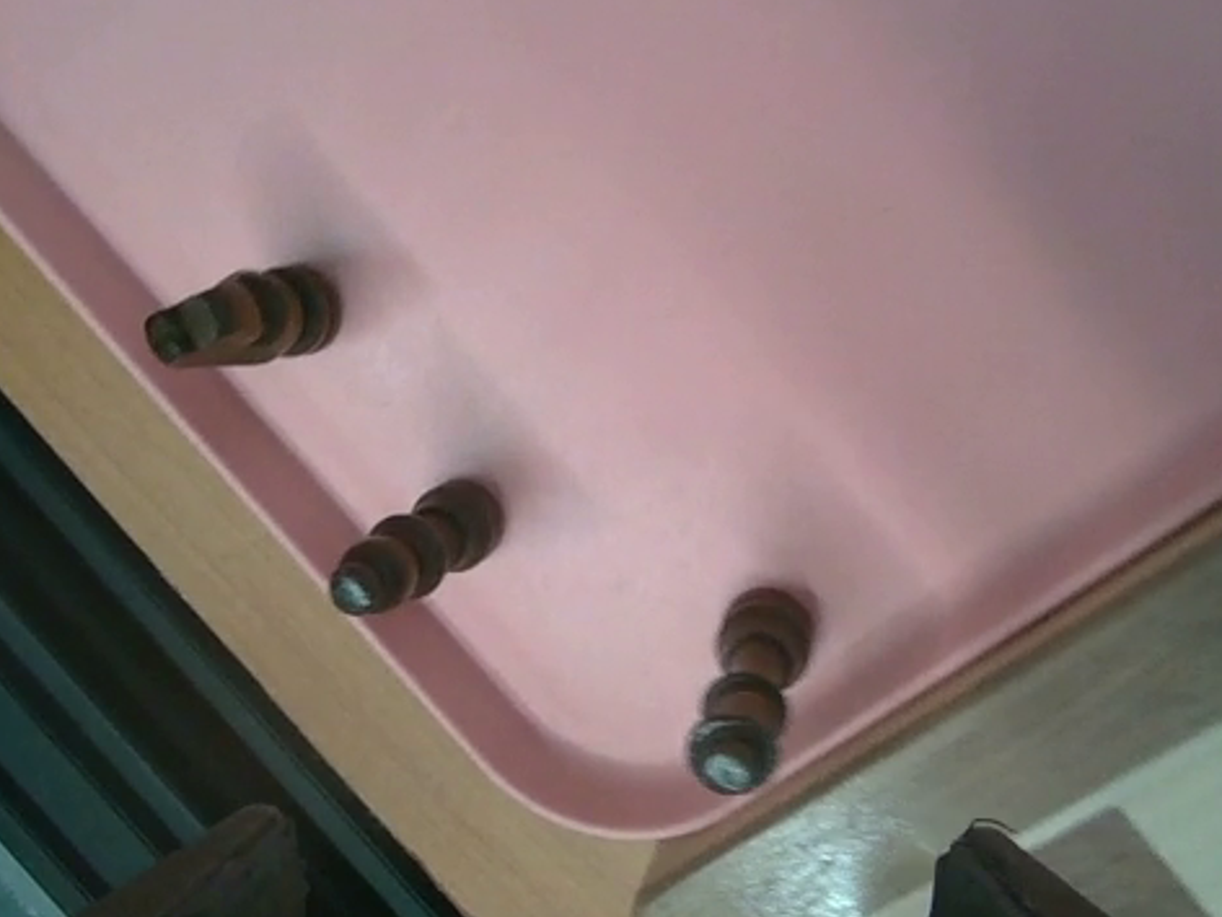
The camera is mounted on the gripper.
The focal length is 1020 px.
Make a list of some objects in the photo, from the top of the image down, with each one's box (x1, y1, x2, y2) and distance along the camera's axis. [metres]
- brown wooden chess piece: [145, 264, 342, 368]; 0.170 m
- brown wooden chess piece: [329, 479, 502, 617]; 0.179 m
- brown wooden chess piece: [689, 588, 813, 795]; 0.169 m

